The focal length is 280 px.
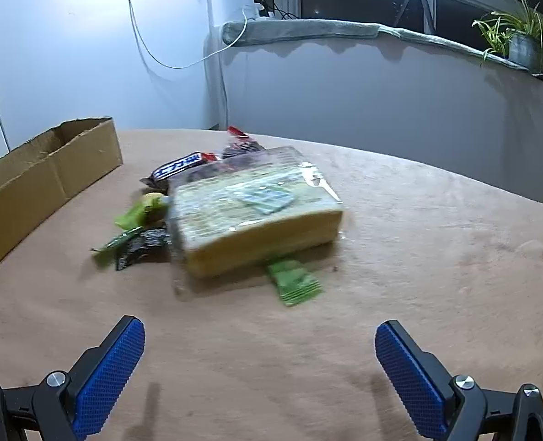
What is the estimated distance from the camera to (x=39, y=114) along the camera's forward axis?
1.024 ft

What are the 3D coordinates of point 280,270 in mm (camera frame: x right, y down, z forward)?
(6, 31, 175)

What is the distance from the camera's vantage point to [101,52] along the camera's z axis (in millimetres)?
389

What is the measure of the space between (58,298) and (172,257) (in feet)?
0.302

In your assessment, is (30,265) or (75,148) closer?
(30,265)

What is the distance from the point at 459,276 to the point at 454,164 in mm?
623

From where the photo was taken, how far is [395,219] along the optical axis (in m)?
0.220

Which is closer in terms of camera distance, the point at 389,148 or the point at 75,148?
the point at 75,148

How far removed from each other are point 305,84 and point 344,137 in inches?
7.01

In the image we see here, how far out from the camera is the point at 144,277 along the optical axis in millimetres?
170

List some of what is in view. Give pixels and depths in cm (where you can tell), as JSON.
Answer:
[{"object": "cardboard box", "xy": [41, 185], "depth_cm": 21.5}, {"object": "dark chocolate bar", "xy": [180, 166]}, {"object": "white cabinet", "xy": [72, 43], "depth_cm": 32.3}]

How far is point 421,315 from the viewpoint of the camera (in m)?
0.144

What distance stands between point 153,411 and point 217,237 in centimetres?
10.1

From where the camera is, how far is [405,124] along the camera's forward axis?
0.639m

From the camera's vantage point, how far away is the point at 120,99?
47.6 cm

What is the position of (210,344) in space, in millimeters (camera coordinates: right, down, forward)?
(-31, 64, 133)

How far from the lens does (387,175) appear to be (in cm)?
28.1
